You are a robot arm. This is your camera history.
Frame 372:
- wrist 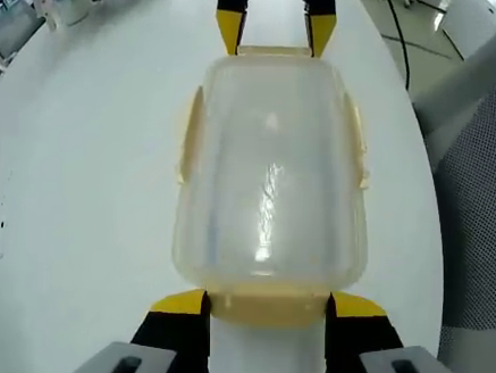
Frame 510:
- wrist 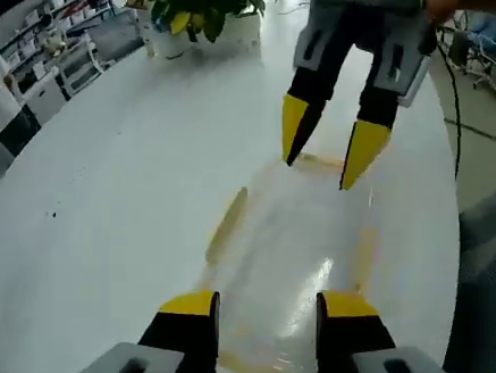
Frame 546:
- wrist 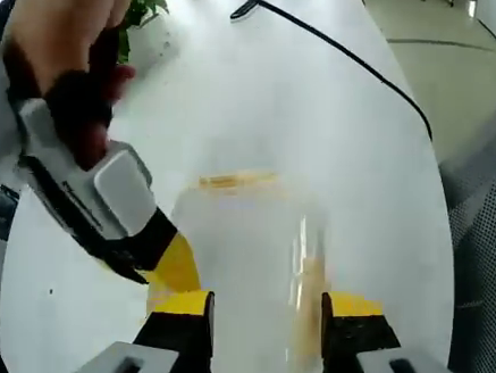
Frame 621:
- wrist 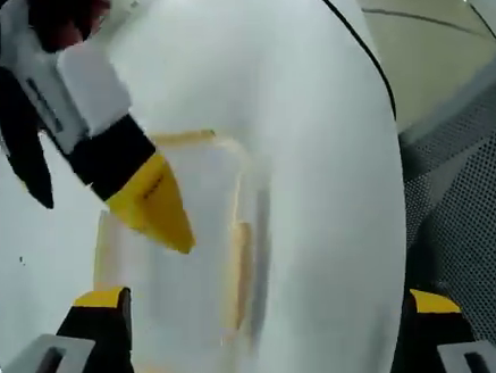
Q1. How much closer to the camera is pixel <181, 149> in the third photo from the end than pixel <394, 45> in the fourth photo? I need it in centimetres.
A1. 71.1

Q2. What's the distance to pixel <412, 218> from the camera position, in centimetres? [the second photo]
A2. 22.8

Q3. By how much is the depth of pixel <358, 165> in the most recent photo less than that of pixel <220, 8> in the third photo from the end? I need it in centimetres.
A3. 26.7

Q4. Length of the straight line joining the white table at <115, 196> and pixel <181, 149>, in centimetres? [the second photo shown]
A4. 13.3

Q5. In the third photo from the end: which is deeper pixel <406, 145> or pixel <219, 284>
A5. pixel <406, 145>

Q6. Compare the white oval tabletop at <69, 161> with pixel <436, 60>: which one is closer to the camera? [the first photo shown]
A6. white oval tabletop at <69, 161>

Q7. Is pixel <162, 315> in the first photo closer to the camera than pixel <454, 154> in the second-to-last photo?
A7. Yes

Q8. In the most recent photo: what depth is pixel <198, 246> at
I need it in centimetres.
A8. 21.8

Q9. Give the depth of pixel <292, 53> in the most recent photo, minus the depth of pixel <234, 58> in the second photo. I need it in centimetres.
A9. -31.9

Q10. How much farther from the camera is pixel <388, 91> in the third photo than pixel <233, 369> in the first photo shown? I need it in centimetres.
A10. 8.4

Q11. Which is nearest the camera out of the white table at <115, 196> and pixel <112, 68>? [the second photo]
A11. white table at <115, 196>

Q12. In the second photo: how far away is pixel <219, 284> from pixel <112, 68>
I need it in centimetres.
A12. 103.4

